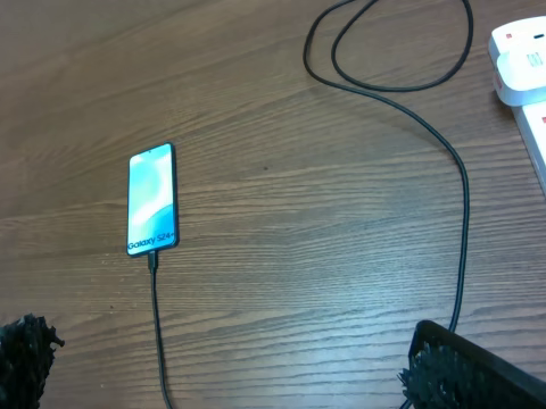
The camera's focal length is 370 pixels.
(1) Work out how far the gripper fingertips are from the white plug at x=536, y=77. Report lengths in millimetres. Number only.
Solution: 379
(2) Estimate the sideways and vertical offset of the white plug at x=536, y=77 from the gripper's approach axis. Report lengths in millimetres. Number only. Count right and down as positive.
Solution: [265, -38]
